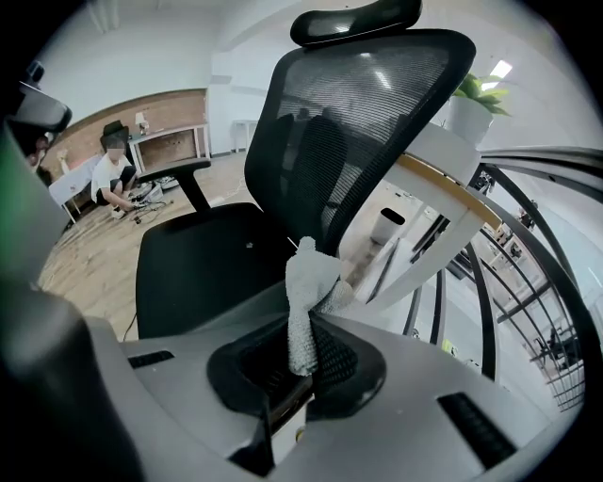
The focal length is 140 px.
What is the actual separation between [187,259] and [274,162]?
0.344 m

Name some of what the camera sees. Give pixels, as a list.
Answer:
- white table [443,193]
- grey cloth [308,287]

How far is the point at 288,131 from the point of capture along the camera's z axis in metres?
0.282

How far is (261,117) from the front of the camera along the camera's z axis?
1.149 ft

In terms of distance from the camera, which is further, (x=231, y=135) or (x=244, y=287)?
(x=231, y=135)

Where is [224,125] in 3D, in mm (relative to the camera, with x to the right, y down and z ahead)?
(-1559, -2337, 2140)

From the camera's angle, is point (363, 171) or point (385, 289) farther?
point (385, 289)

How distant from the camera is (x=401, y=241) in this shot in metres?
1.162

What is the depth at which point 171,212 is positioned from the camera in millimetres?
1089

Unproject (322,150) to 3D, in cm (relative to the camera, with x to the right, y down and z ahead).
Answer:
(3.5, -16.7, 22.7)

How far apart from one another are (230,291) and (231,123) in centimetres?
344.3

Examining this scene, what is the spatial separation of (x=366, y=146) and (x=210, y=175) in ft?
7.515

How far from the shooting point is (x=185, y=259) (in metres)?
0.314

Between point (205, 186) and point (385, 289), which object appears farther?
point (205, 186)

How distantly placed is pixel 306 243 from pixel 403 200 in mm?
2851

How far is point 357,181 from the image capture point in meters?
0.192

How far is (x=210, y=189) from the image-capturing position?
1461 mm

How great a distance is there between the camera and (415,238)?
4.452 feet
